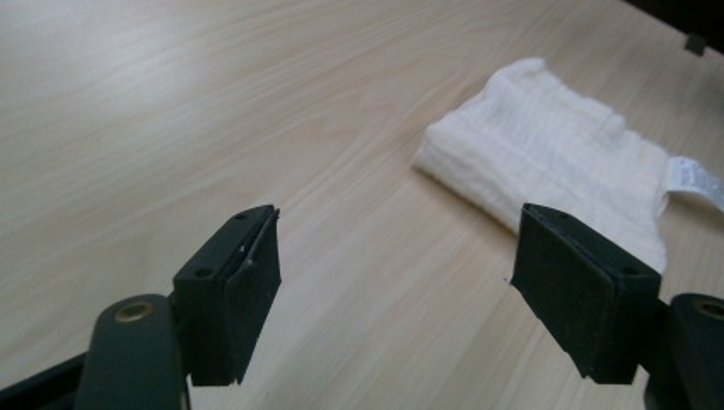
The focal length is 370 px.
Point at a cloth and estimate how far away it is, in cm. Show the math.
Location: (533, 146)
Edge pixels: (464, 103), (658, 234)
Size in pixels = √((658 - 464)² + (234 - 103)²) = 234 px
True size ≈ 15.0 cm
Depth = focal length × true size / size in pixels = 370 × 15.0 / 234 = 23.7 cm
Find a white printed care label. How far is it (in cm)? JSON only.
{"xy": [690, 178], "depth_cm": 26.2}
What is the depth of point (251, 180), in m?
0.207
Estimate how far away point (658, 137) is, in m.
0.307
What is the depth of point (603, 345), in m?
0.070
